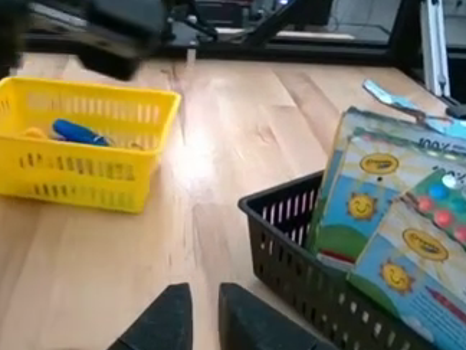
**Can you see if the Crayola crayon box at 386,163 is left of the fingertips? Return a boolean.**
False

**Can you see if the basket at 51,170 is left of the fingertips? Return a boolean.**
True

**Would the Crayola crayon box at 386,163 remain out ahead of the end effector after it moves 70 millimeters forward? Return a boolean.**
True

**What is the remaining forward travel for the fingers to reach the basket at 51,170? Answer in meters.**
0.224 meters.

